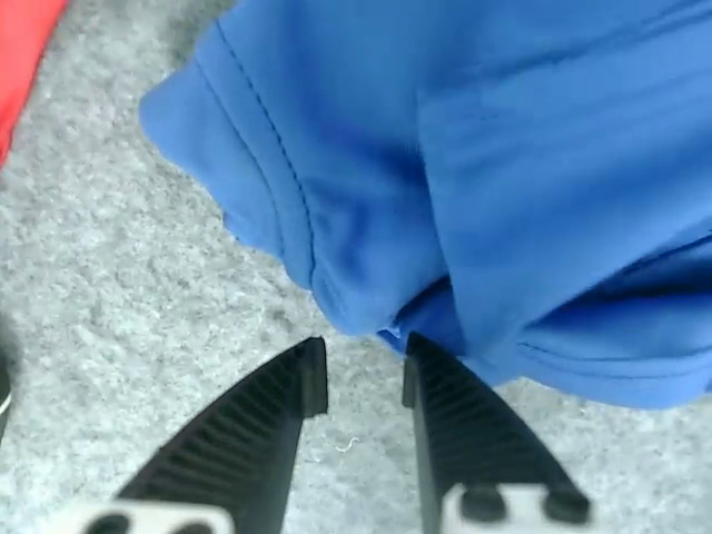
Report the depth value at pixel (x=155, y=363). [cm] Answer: Looks like 17 centimetres.
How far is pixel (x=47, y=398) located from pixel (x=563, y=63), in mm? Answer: Approximately 188 millimetres.
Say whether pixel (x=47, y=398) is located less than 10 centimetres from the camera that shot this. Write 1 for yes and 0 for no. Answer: 0
